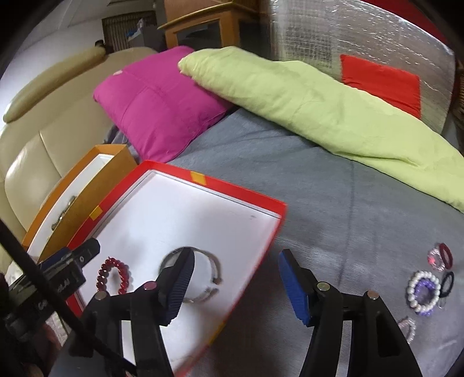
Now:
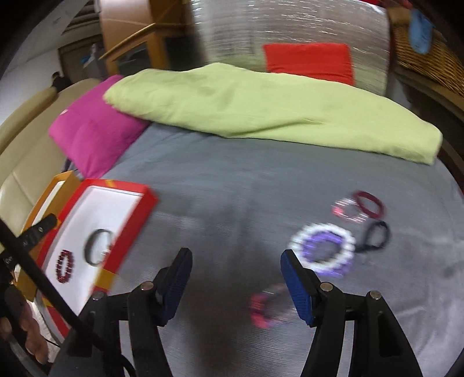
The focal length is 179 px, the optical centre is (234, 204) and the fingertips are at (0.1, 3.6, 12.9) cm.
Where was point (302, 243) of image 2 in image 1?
[415, 287]
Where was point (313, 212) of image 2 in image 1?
[417, 258]
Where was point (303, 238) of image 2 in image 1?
[415, 283]
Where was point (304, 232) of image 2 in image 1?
[416, 278]
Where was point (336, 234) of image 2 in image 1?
[431, 281]
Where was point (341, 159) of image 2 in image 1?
[428, 207]
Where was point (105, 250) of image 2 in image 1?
[210, 284]
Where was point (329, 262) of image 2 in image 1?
[426, 305]
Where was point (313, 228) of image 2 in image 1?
[420, 275]
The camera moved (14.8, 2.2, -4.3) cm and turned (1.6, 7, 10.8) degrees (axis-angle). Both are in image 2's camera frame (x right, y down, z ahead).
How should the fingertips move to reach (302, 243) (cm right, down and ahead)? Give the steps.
In image 1: (415, 287)
Lens distortion: too large to triangulate
Depth by eye ≈ 17.9 cm
Right of the camera ≈ 7.3 cm
Down from the camera ≈ 4.2 cm
Offset = (right, down, depth) - fingertips = (7.3, 4.2, 17.9) - (0.1, 3.6, 12.9) = (7.2, 0.6, 5.0) cm
Between the fingers? no
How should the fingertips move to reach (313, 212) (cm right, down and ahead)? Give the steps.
In image 1: (417, 258)
Lens distortion: too large to triangulate
Depth by eye ≈ 21.1 cm
Right of the camera ≈ 9.9 cm
Down from the camera ≈ 1.0 cm
Offset = (right, down, depth) - fingertips = (9.9, 1.0, 21.1) - (0.1, 3.6, 12.9) = (9.8, -2.6, 8.2) cm
Between the fingers? no
